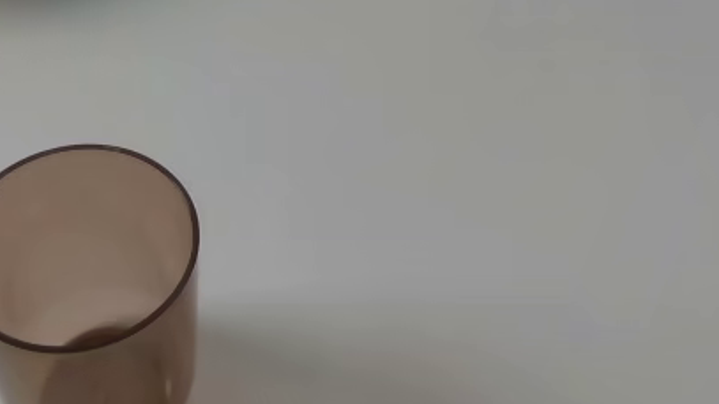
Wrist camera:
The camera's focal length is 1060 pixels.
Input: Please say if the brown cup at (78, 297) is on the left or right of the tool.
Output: left
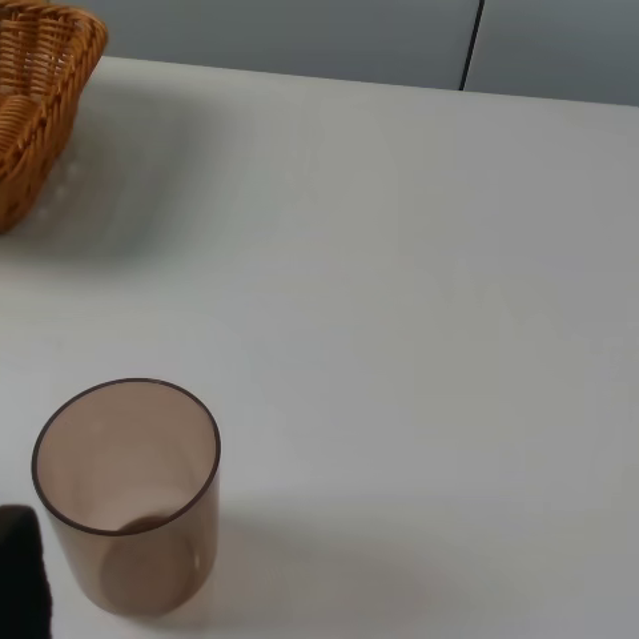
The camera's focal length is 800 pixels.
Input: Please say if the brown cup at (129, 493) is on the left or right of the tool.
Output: left
